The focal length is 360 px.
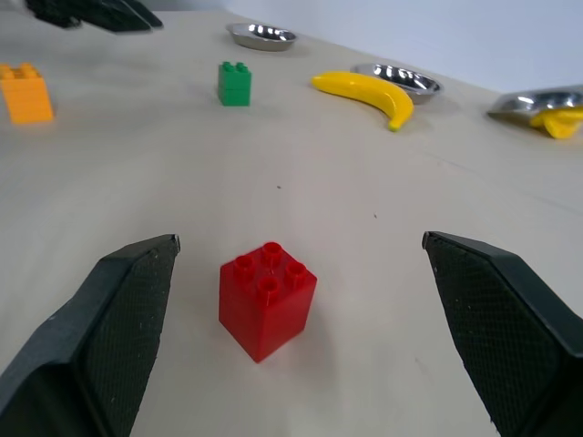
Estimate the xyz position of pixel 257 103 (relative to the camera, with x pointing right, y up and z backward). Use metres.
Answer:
(-0.033, 0.132, -0.424)

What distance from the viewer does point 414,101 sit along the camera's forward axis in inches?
19.74

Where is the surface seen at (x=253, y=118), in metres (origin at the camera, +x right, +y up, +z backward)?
(-0.034, 0.103, -0.384)

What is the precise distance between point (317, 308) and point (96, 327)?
14.5cm

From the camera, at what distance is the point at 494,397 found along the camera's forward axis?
0.233 feet

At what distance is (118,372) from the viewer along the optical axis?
6.5 cm

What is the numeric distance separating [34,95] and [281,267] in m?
0.28

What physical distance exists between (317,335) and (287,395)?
35 mm

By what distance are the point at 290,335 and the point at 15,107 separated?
0.986 ft

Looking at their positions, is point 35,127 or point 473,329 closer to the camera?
point 473,329

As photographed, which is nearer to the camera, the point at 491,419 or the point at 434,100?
the point at 491,419

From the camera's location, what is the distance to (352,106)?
460mm

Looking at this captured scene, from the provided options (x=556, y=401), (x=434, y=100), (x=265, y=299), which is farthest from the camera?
(x=434, y=100)

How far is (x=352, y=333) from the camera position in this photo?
0.595ft

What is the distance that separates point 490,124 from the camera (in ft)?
1.58

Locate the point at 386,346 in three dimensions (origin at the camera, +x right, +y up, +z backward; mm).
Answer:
(50, -65, -177)

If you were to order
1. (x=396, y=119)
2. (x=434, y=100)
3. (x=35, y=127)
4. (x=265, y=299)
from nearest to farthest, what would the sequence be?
(x=265, y=299)
(x=35, y=127)
(x=396, y=119)
(x=434, y=100)

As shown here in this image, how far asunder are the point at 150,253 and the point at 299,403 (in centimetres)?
10.4

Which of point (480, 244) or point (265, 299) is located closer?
point (480, 244)

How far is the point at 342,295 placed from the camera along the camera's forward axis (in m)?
0.20

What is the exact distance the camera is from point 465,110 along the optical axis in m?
0.52

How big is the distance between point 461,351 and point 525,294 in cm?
2.6

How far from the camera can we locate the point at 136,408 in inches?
2.82
